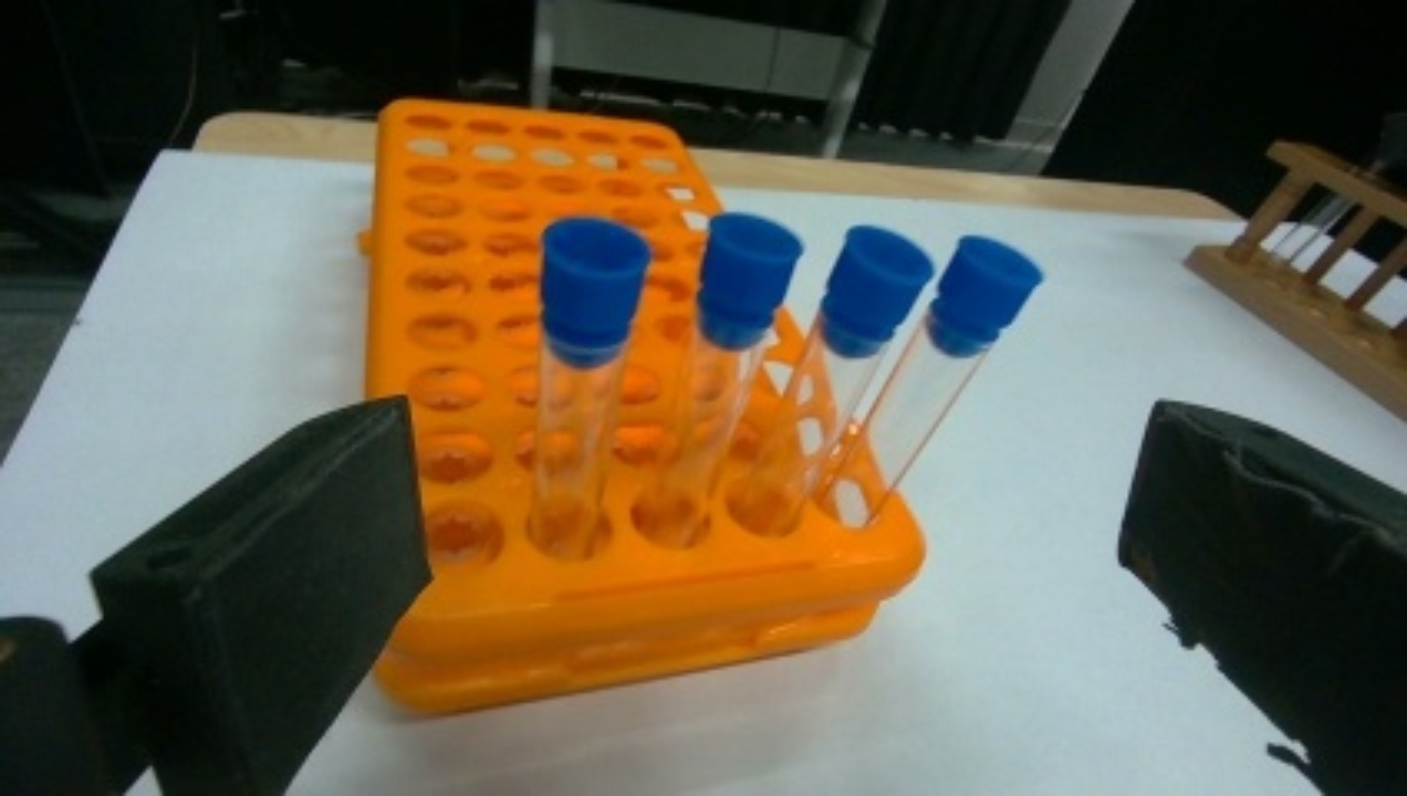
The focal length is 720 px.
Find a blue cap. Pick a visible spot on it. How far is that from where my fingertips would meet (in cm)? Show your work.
Where the fingertips would meet: pixel (765, 447), depth ~ 11.4 cm
Blue cap: pixel (592, 247), depth ~ 11.1 cm
Ahead = object depth - fingertip depth = 11.1 - 11.4 = -0.3 cm
Right of the fingertips ~ -2.7 cm
Down from the fingertips ~ -3.1 cm
Distance = sqrt(ahead**2 + right**2 + down**2) = sqrt((-0.3)**2 + (-2.7)**2 + (-3.1)**2) = 4.1 cm
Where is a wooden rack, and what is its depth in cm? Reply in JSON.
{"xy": [1315, 316], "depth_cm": 42.2}
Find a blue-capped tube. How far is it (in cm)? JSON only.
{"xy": [990, 280], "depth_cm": 12.8}
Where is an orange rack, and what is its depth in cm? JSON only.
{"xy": [529, 625], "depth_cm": 14.0}
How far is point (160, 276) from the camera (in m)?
0.256
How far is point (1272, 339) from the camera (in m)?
0.417
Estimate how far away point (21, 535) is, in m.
0.176
